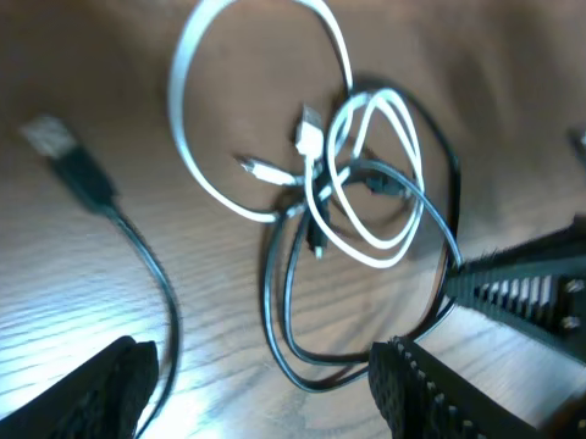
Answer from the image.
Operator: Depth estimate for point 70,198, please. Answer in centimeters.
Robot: 15.7cm
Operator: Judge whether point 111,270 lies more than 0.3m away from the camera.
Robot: No
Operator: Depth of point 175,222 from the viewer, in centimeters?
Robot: 18.2cm
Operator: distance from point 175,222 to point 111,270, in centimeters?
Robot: 3.5cm
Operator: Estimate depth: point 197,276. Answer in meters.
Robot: 0.189m
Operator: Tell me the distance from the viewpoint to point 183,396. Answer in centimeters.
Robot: 18.9cm
